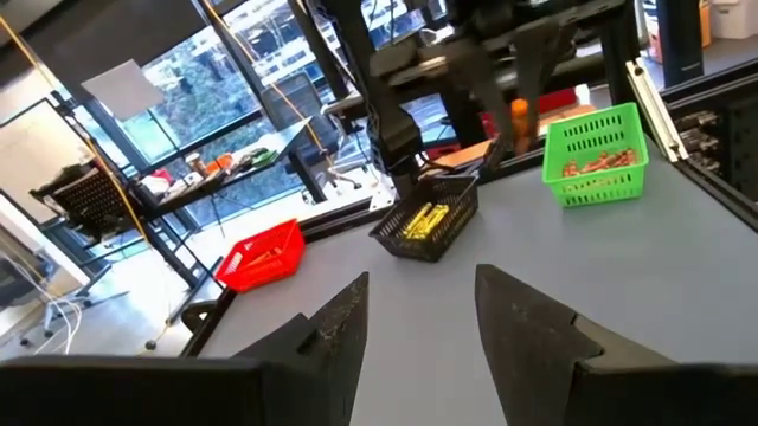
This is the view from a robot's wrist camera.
1. If a hand at the photo's centre retreats from the red tray seen at (262, 260), does it go left or right?
right
2. Which half, bottom or top, does the green tray seen at (606, 130) occupy after the frame is given a three-quarter turn anticlockwise?
bottom
